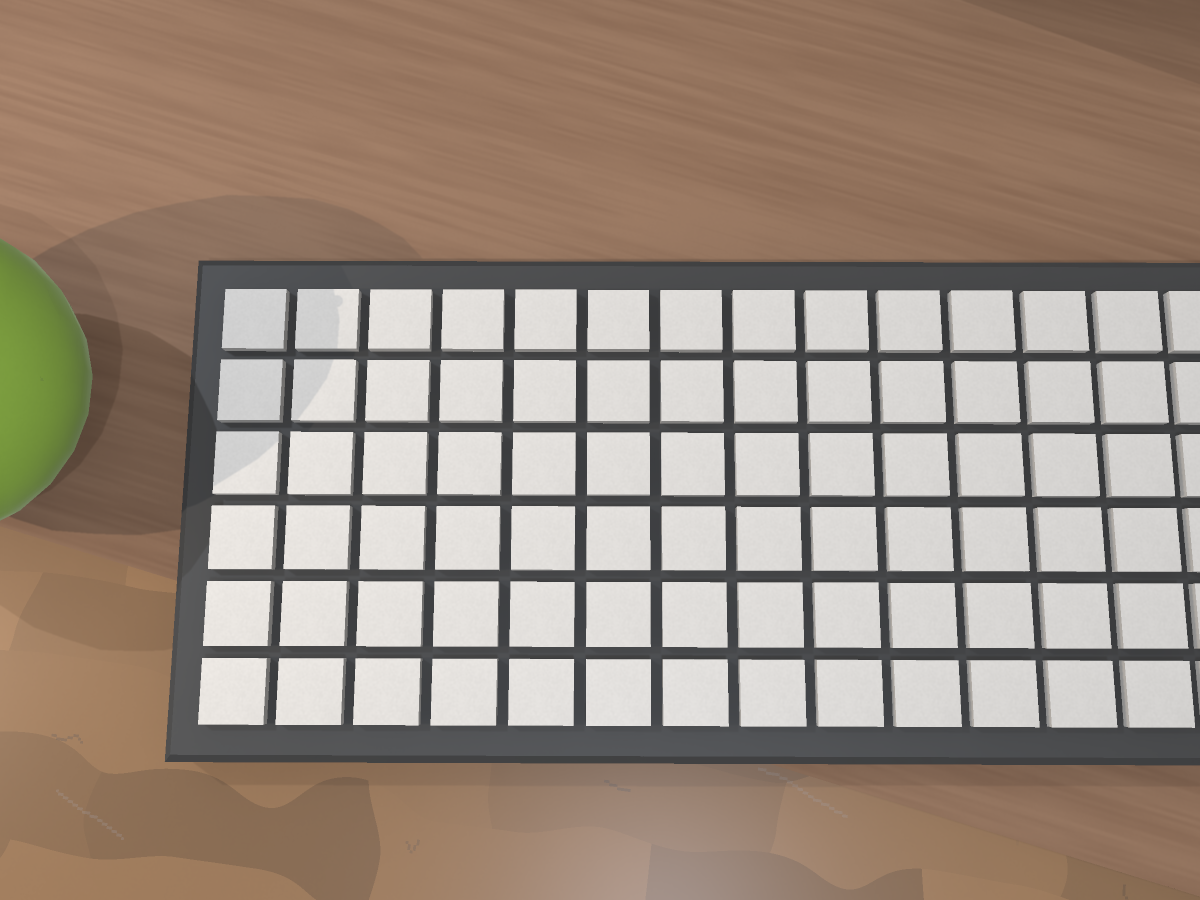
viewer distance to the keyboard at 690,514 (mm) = 271
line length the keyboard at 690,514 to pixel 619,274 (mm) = 67
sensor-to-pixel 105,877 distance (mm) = 274
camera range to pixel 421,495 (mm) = 275
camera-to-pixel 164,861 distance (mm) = 275
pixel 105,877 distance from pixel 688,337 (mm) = 204
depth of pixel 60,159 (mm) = 305
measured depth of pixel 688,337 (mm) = 279
